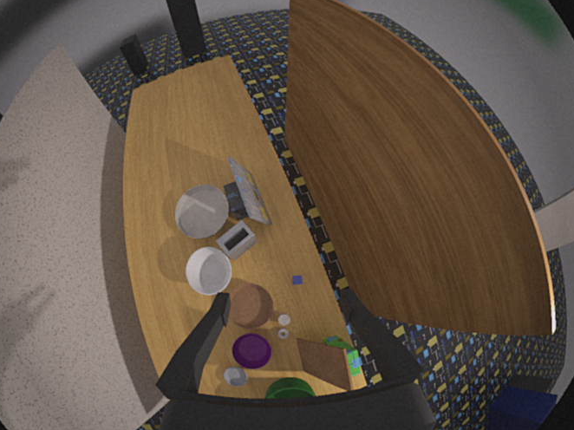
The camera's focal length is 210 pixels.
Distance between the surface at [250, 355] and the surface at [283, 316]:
13 cm
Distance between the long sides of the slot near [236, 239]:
2 cm
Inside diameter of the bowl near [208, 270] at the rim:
10 cm
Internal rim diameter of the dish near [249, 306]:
11 cm
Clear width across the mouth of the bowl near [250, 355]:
9 cm
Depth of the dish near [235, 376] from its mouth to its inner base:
1 cm
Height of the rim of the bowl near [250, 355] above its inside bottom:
3 cm
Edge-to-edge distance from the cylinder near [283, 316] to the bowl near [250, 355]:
5 cm
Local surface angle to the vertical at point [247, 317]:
90°
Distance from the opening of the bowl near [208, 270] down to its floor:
5 cm
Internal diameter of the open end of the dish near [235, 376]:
5 cm
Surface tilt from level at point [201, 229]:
0°
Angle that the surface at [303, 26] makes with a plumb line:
0°
